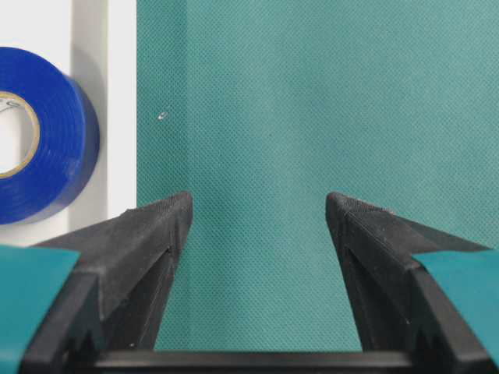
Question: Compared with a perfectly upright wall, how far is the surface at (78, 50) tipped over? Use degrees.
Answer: 90°.

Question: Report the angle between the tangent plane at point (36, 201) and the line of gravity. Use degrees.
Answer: 89°.

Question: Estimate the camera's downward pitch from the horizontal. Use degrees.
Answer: 84°.

